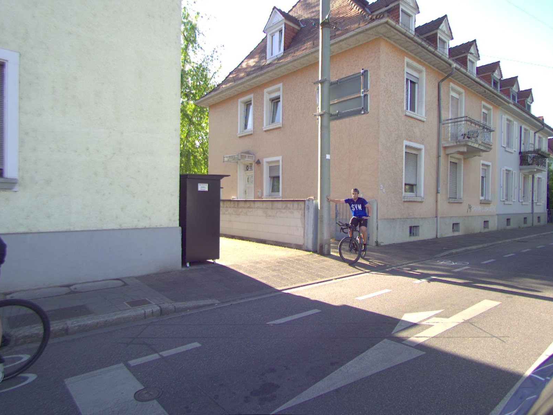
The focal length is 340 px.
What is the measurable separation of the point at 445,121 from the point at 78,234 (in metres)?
15.3

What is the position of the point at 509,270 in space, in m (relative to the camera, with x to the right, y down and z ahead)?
(5.44, 1.42, 8.23)

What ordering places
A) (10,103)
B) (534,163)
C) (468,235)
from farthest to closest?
(534,163)
(468,235)
(10,103)

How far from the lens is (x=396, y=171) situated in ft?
42.6

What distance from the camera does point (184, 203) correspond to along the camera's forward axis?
295 inches

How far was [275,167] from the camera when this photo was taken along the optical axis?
16576 millimetres

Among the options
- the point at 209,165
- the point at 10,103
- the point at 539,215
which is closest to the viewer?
the point at 10,103

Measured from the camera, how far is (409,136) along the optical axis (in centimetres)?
1359

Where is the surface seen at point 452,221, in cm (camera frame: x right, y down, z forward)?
(821, 62, 1631)

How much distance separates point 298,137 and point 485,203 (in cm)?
1169

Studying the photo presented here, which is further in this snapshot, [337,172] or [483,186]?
[483,186]

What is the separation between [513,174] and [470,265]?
58.4ft

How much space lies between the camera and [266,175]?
55.3ft

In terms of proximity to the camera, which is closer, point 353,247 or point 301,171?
point 353,247

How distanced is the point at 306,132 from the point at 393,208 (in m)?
4.76

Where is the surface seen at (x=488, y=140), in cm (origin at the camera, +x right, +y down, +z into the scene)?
(1022, -311, 1688)

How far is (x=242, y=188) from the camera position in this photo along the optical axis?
60.9ft

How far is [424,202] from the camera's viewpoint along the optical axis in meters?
14.5

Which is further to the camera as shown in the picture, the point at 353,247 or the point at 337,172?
the point at 337,172

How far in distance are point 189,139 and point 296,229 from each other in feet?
77.5

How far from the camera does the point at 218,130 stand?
2000 cm

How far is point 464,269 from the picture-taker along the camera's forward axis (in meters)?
8.38

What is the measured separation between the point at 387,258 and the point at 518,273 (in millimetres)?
2937
